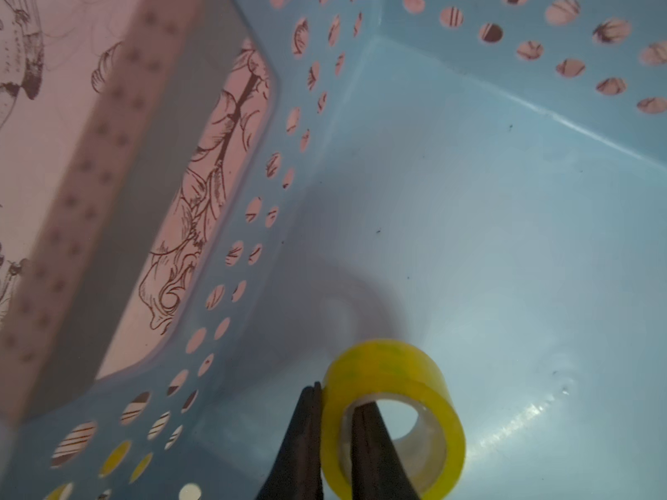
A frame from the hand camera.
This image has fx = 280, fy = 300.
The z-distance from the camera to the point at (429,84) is 116 mm.
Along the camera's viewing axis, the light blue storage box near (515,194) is 113 mm out.
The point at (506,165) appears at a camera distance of 113 mm.
